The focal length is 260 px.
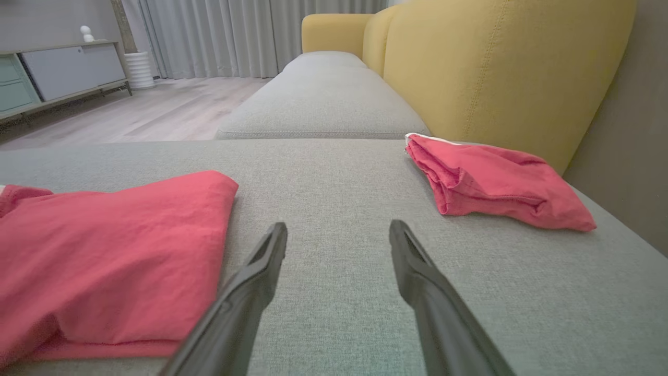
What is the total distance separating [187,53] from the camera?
335.4 centimetres

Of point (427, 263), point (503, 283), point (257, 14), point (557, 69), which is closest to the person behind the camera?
point (427, 263)

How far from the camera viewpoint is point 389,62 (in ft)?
4.30

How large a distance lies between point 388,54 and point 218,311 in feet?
5.18

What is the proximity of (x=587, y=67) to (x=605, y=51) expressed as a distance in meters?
0.04

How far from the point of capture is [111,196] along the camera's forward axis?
0.682 feet

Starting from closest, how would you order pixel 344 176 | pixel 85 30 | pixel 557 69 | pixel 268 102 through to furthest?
pixel 344 176, pixel 557 69, pixel 268 102, pixel 85 30

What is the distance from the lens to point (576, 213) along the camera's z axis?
23.8 centimetres

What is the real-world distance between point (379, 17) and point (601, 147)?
65.49 inches

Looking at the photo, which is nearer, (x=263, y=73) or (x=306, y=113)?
(x=306, y=113)

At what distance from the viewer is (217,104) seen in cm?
224.1

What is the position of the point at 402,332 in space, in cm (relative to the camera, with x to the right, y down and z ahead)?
(4.5, 8.1, 16.6)

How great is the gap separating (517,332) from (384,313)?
8.9cm

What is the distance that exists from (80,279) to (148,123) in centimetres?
211.8

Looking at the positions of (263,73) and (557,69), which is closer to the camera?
(557,69)

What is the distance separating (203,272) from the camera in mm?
168

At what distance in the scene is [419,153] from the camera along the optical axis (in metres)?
0.32

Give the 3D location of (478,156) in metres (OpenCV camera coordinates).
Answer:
(0.161, -0.058, 0.283)

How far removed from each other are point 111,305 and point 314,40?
116.27 inches

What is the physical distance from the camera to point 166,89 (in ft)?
9.39

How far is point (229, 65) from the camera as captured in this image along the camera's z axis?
3448 millimetres

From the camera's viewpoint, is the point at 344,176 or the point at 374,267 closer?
the point at 374,267

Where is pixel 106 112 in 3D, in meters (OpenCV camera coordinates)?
(-1.914, -0.809, 2.087)
